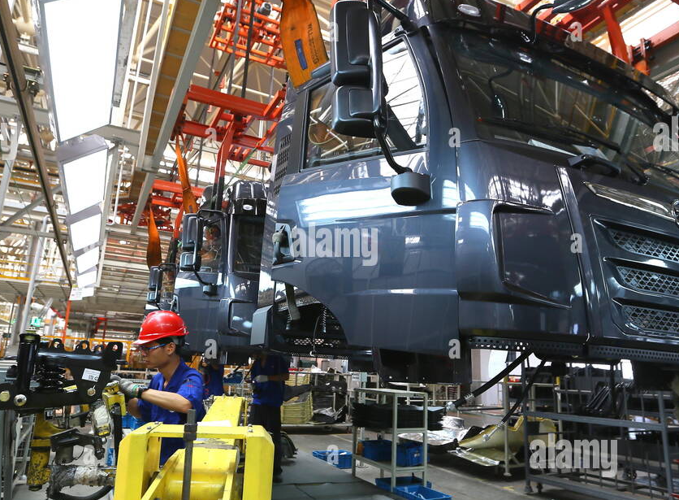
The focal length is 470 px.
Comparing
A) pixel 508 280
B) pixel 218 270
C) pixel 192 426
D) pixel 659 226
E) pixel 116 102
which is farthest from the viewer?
pixel 218 270

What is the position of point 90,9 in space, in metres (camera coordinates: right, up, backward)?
(-1.70, 1.62, -3.27)

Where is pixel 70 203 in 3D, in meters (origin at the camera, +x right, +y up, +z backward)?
(-3.98, 0.66, -6.89)

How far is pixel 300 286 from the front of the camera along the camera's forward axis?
302 cm

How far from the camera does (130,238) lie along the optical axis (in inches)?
517

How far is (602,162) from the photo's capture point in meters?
2.54

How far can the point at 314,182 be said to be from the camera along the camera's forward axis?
3179 mm

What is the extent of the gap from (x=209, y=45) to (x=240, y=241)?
505 centimetres

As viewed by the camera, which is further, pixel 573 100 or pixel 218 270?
pixel 218 270

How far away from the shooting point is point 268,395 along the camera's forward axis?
5589 millimetres

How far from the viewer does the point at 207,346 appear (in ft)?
22.0

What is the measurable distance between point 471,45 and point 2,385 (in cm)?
307

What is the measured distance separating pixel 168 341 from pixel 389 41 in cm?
247

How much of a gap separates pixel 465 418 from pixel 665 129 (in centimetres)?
936

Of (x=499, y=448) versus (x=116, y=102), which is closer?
(x=116, y=102)

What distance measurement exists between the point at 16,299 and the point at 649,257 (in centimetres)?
1627

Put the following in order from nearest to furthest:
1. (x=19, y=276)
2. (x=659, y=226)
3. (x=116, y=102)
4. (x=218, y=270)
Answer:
(x=659, y=226) → (x=116, y=102) → (x=218, y=270) → (x=19, y=276)

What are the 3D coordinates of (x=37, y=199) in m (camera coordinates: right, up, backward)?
(-4.61, 0.75, -7.11)

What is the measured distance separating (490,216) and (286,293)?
1696 mm

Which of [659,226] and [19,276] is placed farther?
[19,276]

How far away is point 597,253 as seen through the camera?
7.46ft

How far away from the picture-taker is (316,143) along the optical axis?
3.49 meters

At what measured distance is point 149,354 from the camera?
3155 mm
